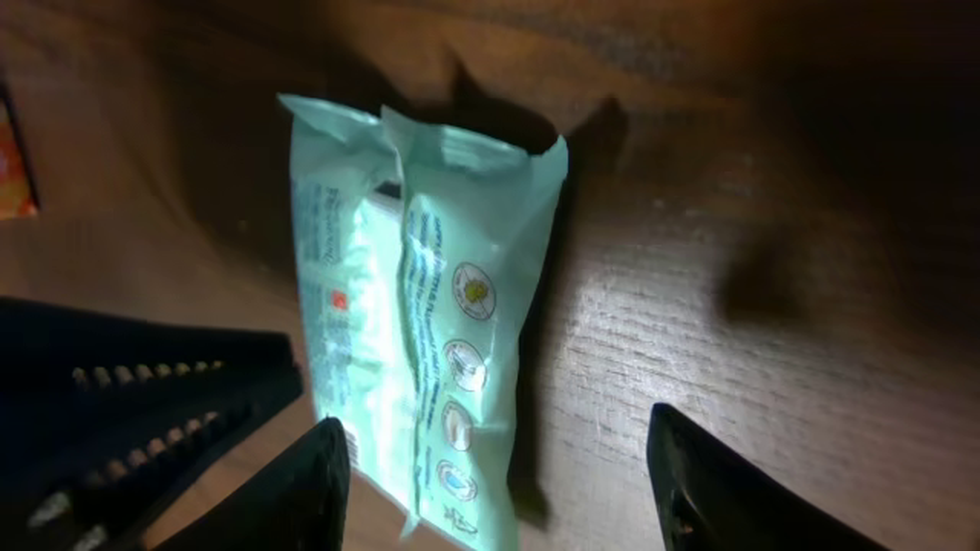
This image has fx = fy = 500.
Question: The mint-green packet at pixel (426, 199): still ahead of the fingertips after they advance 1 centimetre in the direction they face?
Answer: Yes.

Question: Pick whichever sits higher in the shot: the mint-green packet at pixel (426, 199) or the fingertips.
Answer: The mint-green packet at pixel (426, 199).

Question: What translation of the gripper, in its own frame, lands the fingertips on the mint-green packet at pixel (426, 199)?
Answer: Left: 1.3 cm, up: 4.1 cm, forward: 3.3 cm.

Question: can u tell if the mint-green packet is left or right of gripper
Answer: Left.

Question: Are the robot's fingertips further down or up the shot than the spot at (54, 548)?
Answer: Up.

